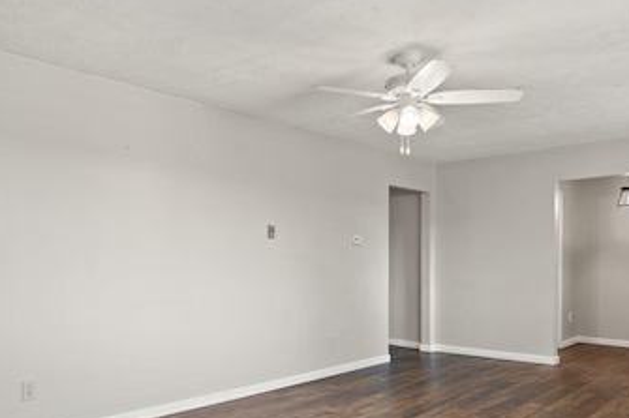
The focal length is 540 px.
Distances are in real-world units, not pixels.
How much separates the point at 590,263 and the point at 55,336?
7.37 metres

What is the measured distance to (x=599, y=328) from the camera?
7.93m

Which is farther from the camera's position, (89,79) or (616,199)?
(616,199)

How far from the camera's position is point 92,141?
12.7 ft

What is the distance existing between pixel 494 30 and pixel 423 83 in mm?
479

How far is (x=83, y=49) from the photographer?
3.46m

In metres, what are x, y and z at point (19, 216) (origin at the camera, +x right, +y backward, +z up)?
(-1.92, -3.43, -0.06)

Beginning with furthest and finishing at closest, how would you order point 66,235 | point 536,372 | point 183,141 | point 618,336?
point 618,336, point 536,372, point 183,141, point 66,235

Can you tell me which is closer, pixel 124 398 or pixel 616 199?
pixel 124 398

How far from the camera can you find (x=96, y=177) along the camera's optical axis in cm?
385

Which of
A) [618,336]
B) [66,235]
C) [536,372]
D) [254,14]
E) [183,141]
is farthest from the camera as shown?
[618,336]

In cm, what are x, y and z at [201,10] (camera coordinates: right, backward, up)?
(-61, -298, 105)

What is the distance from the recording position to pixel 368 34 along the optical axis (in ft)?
10.8

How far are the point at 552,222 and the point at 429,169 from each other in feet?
5.52

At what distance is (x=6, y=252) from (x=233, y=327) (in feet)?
6.51

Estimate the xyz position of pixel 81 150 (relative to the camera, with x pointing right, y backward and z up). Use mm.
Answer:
(-1648, -3788, 398)

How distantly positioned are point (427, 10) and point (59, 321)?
9.86 feet

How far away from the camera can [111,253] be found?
387cm

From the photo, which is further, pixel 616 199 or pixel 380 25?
pixel 616 199

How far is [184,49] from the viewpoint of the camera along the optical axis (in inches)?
137

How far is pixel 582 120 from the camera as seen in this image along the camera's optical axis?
524 centimetres

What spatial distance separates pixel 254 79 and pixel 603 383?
14.6 ft

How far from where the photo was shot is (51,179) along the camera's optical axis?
142 inches
